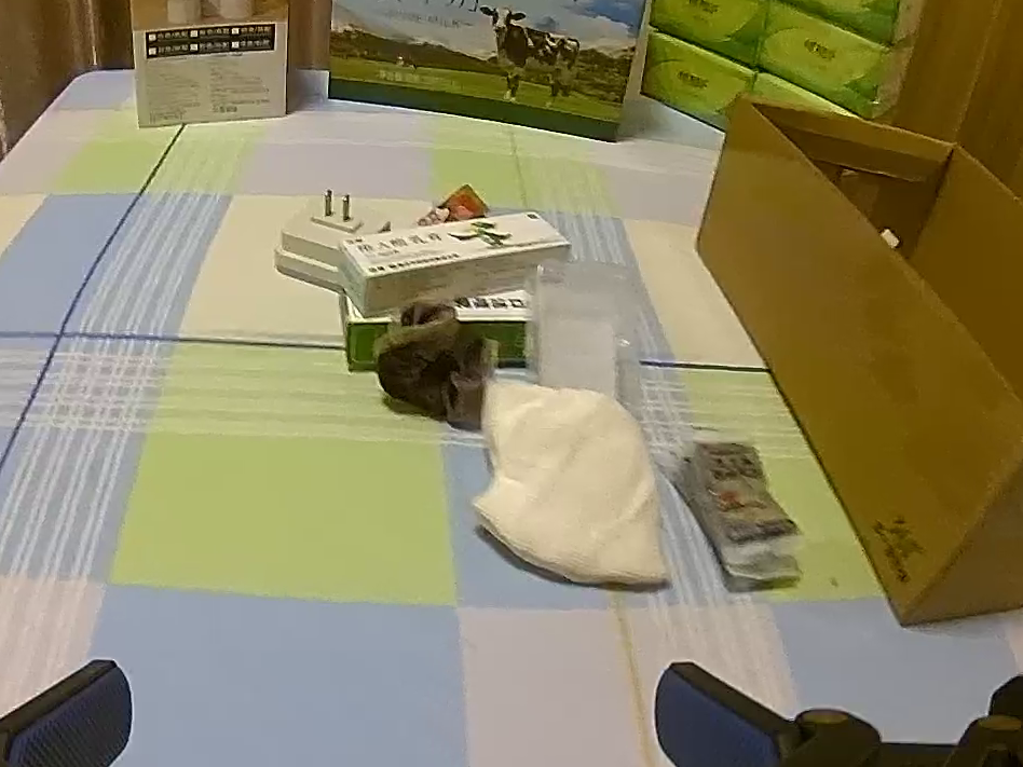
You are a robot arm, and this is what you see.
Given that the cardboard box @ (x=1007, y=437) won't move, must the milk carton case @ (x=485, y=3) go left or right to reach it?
Right.
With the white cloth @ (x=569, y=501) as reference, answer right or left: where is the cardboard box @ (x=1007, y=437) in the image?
Right.
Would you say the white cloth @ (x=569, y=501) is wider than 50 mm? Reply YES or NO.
YES.
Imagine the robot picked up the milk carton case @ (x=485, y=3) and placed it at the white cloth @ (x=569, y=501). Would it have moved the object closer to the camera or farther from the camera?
Closer.
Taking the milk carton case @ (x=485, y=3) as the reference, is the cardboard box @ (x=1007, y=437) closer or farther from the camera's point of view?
Closer.
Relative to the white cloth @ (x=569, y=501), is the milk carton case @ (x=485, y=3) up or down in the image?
Up.
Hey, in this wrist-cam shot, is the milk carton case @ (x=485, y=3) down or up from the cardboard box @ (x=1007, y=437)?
Up.
